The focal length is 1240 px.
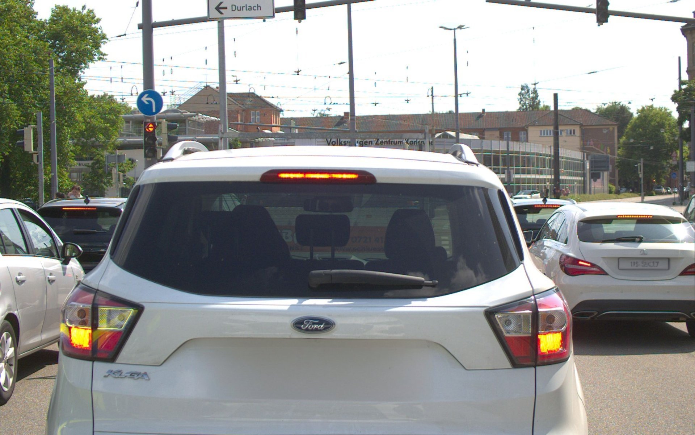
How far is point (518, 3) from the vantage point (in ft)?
92.5

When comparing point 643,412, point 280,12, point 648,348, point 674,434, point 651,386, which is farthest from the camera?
point 280,12

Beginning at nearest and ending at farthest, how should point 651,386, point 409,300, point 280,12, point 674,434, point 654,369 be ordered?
point 409,300
point 674,434
point 651,386
point 654,369
point 280,12

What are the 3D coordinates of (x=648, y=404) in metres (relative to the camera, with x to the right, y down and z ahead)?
(2.24, 1.40, 9.17)

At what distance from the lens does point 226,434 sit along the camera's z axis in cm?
360

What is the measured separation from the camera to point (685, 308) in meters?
12.2

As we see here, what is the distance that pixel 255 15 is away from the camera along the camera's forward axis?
91.2ft

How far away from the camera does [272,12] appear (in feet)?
91.1

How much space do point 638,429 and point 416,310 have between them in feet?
16.6

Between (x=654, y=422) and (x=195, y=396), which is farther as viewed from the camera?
(x=654, y=422)

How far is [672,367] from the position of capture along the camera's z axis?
11169 mm

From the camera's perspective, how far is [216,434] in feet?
11.8

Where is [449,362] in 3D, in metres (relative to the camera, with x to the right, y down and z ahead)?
(0.30, 0.43, 3.58)

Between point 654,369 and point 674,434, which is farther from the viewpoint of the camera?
point 654,369

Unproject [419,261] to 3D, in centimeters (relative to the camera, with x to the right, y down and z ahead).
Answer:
(21, 14, 356)

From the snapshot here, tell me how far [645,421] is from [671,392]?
1369 millimetres

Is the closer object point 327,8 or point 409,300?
point 409,300

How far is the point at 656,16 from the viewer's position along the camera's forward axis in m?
28.3

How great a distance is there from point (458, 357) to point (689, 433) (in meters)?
5.06

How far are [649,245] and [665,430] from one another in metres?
4.39

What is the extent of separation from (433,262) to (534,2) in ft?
83.0

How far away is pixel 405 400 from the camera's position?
11.4ft

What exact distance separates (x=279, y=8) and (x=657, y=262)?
16.8m
